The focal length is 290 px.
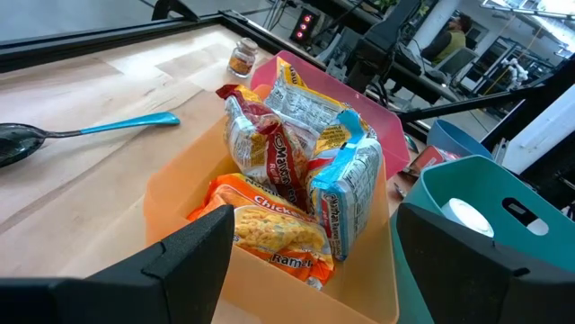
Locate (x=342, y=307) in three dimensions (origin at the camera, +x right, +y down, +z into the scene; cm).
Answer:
(3.3, 8.9, 18.0)

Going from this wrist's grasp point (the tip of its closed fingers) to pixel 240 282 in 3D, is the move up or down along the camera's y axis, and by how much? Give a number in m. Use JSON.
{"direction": "down", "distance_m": 0.061}

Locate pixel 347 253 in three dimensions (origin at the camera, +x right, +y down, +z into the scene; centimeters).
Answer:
(5.5, 8.5, 27.8)

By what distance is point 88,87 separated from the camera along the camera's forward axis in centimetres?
32.3

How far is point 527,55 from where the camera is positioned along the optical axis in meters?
4.285

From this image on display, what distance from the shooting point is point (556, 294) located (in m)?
0.049

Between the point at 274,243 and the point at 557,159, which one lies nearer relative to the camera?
the point at 274,243

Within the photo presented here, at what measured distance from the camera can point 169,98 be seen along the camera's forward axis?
37.8 cm

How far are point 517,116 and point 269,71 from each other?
0.614 meters

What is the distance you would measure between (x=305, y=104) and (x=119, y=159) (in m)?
0.207

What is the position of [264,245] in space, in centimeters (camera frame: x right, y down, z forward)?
(-1.9, 5.9, 21.4)

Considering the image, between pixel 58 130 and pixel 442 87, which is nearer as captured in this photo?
pixel 58 130

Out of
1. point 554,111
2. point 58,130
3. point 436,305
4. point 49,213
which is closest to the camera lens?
point 436,305

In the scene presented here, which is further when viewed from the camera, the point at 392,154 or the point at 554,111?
the point at 554,111

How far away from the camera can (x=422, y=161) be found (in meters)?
0.549

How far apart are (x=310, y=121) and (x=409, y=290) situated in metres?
0.200

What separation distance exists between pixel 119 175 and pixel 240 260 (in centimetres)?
15.1

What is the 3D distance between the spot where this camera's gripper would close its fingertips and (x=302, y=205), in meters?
0.170

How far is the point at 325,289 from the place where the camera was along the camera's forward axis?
0.874ft

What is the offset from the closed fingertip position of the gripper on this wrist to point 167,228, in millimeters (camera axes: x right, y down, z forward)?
(-87, 21, 73)

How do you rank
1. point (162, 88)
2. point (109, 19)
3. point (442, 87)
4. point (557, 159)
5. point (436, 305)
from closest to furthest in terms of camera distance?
point (436, 305) < point (162, 88) < point (557, 159) < point (442, 87) < point (109, 19)

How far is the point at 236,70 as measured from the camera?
0.517 meters

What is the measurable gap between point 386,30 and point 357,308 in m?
0.594

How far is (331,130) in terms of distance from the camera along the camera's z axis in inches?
11.36

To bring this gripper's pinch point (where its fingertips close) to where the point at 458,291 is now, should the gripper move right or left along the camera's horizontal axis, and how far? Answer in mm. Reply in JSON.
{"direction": "right", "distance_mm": 33}

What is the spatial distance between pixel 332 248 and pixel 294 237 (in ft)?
0.183

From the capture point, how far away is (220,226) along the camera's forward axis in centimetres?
9.0
